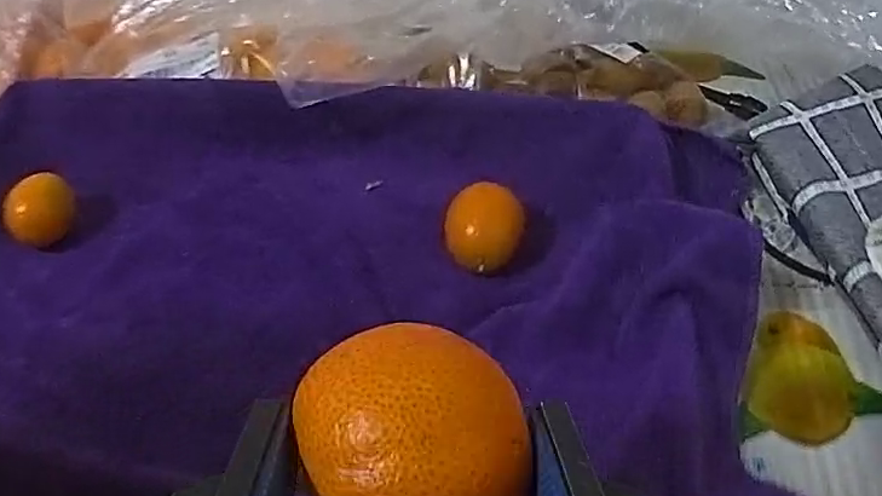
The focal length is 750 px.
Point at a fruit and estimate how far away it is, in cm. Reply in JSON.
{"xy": [411, 432], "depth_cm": 10.6}
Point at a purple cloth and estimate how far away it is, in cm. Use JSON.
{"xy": [76, 382], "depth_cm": 26.2}
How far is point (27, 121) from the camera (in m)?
0.355
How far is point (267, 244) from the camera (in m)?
0.313
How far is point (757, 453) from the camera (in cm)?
23.3
